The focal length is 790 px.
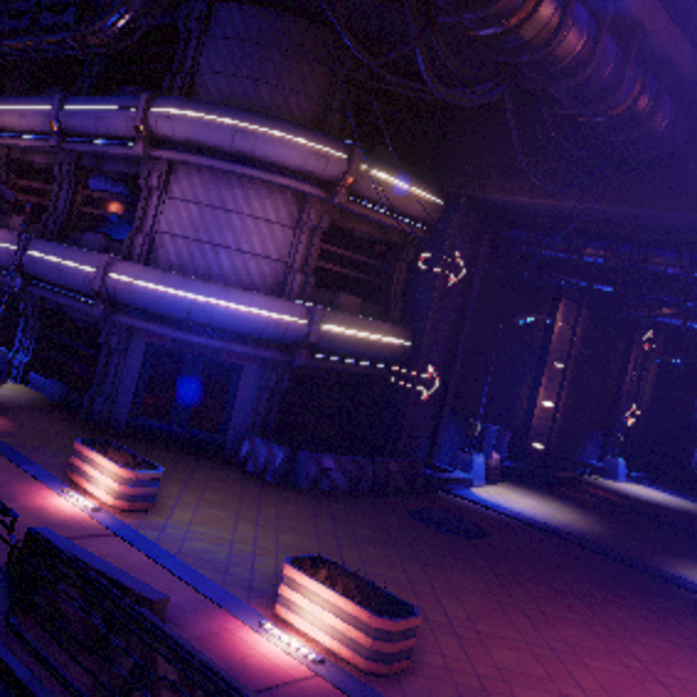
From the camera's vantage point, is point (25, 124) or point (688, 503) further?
point (688, 503)

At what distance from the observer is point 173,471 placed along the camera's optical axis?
63.6 ft

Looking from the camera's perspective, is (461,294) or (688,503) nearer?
(461,294)

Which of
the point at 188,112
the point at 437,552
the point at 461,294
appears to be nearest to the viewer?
the point at 437,552

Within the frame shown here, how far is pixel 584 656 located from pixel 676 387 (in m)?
35.9

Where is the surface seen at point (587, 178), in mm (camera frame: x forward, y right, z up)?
(20945, 6293, 4620)

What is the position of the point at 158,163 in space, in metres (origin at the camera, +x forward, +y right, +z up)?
(21.64, -5.41, 5.31)

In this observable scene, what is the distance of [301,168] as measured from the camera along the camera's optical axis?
825 inches

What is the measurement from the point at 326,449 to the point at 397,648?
45.3ft

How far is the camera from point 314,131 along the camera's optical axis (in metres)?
20.8

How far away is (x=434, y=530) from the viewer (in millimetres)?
20267

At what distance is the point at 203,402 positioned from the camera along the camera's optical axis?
22.3m

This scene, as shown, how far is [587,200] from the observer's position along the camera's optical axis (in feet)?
72.4

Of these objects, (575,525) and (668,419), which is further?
(668,419)

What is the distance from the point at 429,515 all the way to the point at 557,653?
7.22 m

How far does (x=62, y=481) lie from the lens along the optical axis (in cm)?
1632

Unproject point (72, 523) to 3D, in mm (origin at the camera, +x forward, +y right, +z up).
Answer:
(14187, -4959, -3041)

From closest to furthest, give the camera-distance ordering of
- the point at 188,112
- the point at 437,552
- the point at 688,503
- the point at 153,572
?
the point at 153,572, the point at 437,552, the point at 188,112, the point at 688,503

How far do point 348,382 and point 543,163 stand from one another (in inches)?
355

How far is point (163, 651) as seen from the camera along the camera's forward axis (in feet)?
28.9

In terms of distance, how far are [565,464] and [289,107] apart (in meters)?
22.3

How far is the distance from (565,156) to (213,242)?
1047 centimetres

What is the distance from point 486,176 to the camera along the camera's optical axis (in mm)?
24292
